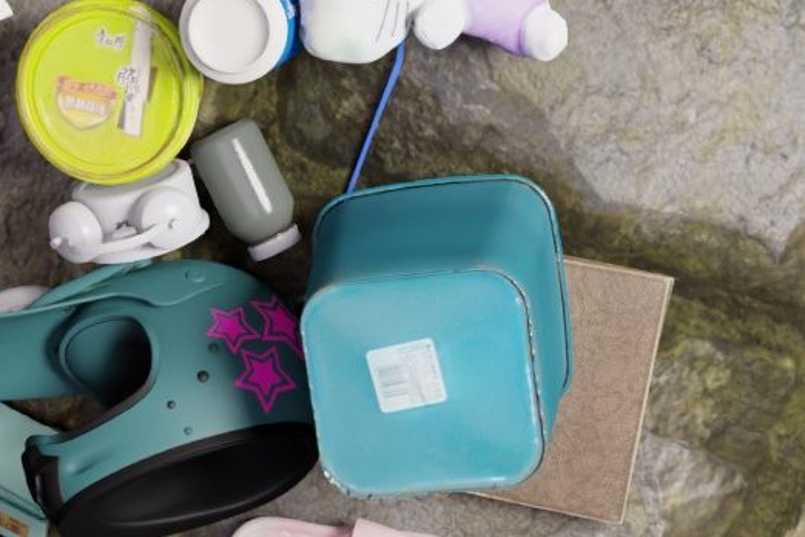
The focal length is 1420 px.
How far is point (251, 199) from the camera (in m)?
1.112
